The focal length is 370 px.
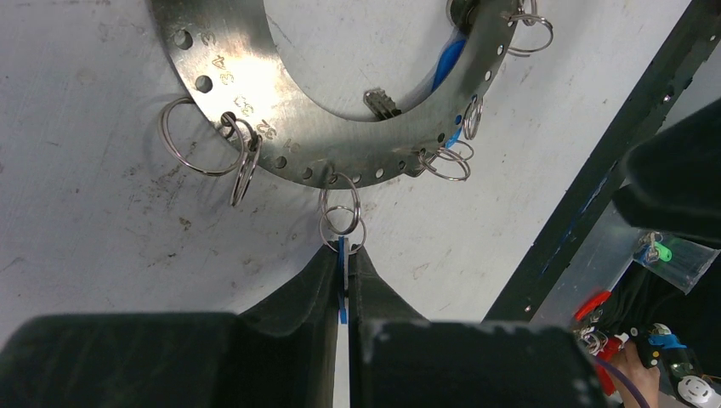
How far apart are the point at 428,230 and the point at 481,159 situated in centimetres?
4.9

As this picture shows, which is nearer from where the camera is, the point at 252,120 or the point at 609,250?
the point at 252,120

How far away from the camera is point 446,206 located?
0.203 metres

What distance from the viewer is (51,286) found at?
0.099 meters

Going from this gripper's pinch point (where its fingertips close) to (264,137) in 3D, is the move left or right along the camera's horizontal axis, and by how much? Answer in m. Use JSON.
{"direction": "left", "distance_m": 0.024}

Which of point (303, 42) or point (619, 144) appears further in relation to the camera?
point (619, 144)

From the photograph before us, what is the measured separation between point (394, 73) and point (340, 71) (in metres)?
0.024

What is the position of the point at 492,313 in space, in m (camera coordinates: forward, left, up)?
(0.336, -0.123, -0.096)

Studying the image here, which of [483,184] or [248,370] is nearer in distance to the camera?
[248,370]

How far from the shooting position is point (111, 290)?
0.359 ft

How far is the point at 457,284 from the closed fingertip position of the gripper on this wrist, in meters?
0.139

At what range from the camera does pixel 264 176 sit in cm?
12.4

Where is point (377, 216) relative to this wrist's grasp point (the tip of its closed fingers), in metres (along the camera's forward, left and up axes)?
(0.021, -0.014, 0.013)

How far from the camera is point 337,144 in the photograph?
0.131 meters

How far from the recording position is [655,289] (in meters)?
0.899

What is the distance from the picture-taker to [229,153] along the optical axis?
11.2 centimetres

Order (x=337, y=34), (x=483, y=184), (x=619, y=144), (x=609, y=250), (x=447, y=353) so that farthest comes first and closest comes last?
(x=609, y=250) → (x=619, y=144) → (x=483, y=184) → (x=337, y=34) → (x=447, y=353)

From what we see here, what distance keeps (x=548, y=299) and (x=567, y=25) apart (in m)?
0.341

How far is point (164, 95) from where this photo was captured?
0.094 metres

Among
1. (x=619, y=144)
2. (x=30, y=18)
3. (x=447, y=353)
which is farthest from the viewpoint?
(x=619, y=144)

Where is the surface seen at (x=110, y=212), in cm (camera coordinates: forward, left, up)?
(9.9, 6.7, -0.1)

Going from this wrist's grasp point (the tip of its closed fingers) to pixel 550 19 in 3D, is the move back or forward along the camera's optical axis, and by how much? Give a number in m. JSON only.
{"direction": "forward", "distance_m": 0.032}

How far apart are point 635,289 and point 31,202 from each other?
1154mm

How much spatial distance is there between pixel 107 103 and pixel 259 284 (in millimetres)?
83

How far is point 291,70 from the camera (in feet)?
0.367

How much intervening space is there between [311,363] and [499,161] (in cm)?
18.4

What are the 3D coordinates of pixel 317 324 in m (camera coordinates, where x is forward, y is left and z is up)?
(0.073, 0.008, -0.023)
